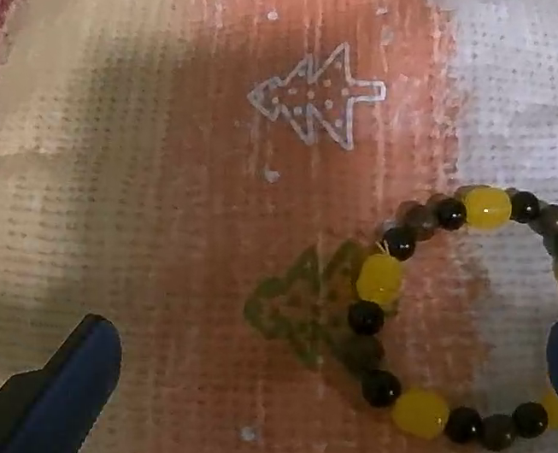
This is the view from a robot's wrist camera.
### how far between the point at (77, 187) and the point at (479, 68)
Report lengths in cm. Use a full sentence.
Taking depth into account, the point at (77, 187) and the point at (479, 68) are 14.1 cm apart.

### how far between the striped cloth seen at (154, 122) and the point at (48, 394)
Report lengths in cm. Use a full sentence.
Taking depth into account, the striped cloth seen at (154, 122) and the point at (48, 394) are 10.7 cm apart.

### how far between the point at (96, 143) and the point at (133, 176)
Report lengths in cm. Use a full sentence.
Taking depth into account, the point at (96, 143) and the point at (133, 176) are 2.0 cm apart.

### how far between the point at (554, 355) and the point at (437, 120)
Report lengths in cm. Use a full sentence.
Taking depth into account, the point at (554, 355) and the point at (437, 120) are 8.4 cm apart.

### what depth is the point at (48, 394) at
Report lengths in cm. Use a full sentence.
The camera sees the point at (48, 394) at a depth of 8.4 cm.

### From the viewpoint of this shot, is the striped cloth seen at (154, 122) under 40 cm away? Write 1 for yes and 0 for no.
1

